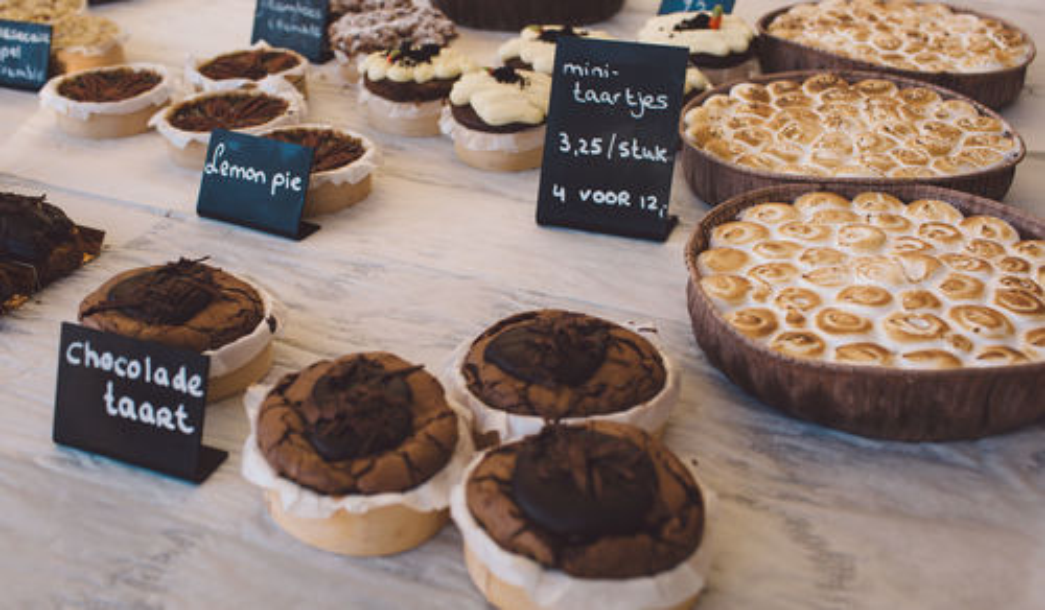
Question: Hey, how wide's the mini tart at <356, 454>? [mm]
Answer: 89 mm

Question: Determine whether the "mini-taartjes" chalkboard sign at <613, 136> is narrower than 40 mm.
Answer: no

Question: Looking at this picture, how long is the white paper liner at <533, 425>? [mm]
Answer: About 97 mm, I think.

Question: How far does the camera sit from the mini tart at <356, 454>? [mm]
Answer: 571 mm, roughly.

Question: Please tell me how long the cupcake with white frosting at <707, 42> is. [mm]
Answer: close to 79 mm

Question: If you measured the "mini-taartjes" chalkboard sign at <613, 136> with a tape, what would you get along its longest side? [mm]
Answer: close to 104 mm

